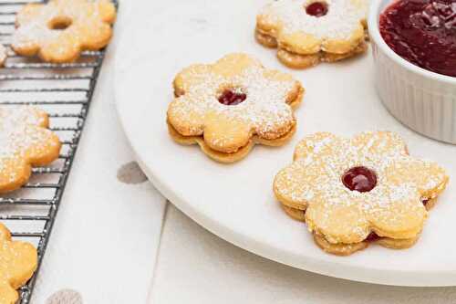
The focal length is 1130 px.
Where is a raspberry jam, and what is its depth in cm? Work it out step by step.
Position in the image: (359, 179)
Endpoints: (342, 178), (376, 180)
Size in the image = √((376 - 342)² + (180 - 178)²) = 34 px
True size ≈ 1.3 cm
Depth = focal length × true size / size in the image = 1130 × 1.3 / 34 = 43.2 cm
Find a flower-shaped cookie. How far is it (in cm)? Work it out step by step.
Position in the image: (359, 190)
Endpoints: (274, 183), (436, 195)
Size in the image = √((436 - 274)² + (195 - 183)²) = 162 px
True size ≈ 6.1 cm
Depth = focal length × true size / size in the image = 1130 × 6.1 / 162 = 42.5 cm
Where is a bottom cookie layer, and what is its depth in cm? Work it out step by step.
Position in the image: (357, 246)
Endpoints: (285, 211), (416, 240)
Size in the image = √((416 - 285)² + (240 - 211)²) = 134 px
True size ≈ 4.9 cm
Depth = focal length × true size / size in the image = 1130 × 4.9 / 134 = 41.3 cm
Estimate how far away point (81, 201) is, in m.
0.479
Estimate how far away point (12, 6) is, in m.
0.601
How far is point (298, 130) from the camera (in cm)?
47.0
